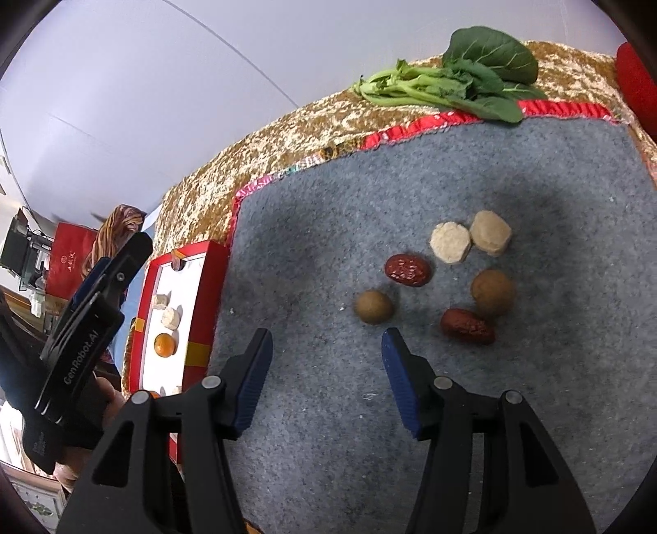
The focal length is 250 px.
What's the spatial distance between the orange fruit at (165, 344) and the brown round fruit at (374, 307) (cm)? Digits only.
Answer: 28.0
In the actual world, the spot at (522, 169) is how far from the spot at (287, 353) (cm)? Digits only.
Answer: 21.6
For this image, determine the depth of the brown round fruit at (374, 307). Use cm. Digits only.
Answer: 14.4
